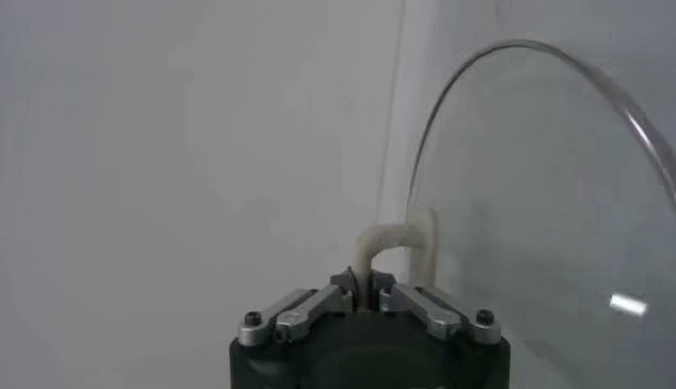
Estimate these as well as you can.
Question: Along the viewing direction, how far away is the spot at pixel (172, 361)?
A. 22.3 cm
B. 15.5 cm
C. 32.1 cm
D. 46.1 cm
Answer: D

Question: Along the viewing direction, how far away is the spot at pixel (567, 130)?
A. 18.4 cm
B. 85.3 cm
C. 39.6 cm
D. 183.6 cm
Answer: A

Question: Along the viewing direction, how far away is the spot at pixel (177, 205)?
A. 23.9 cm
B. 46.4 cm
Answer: B

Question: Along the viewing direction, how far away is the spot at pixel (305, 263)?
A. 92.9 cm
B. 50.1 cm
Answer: B

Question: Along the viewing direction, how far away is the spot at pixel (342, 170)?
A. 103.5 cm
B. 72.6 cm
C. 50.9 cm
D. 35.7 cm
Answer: C

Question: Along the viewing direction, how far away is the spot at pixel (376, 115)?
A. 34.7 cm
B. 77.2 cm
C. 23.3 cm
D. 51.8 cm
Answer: D

